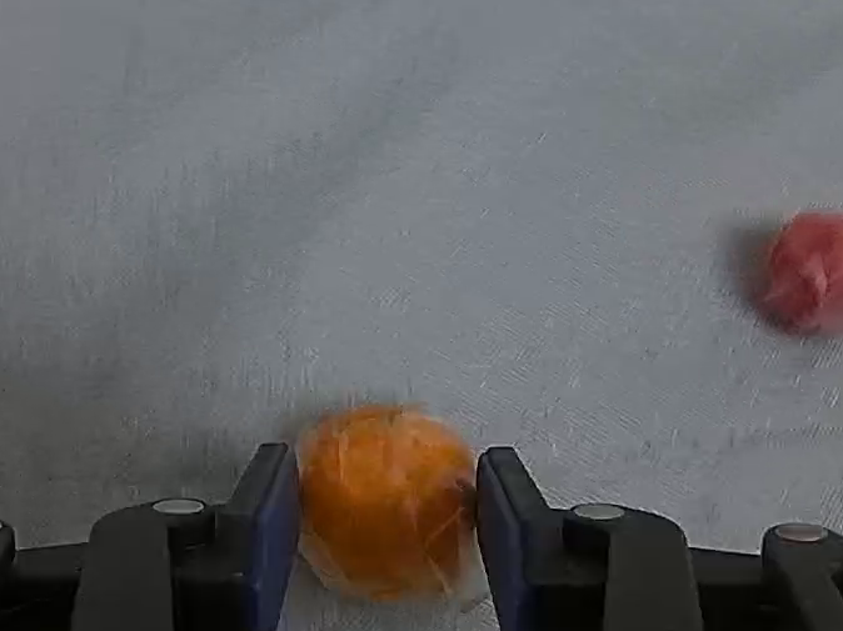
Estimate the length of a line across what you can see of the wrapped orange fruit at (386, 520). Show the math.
True size ≈ 3.5 cm
Edge pixels: (385, 403), (387, 601)
Size in the image = √((387 - 385)² + (601 - 403)²) = 198 px
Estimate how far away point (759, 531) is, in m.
0.193
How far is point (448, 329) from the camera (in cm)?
21.7
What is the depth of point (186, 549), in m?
0.102
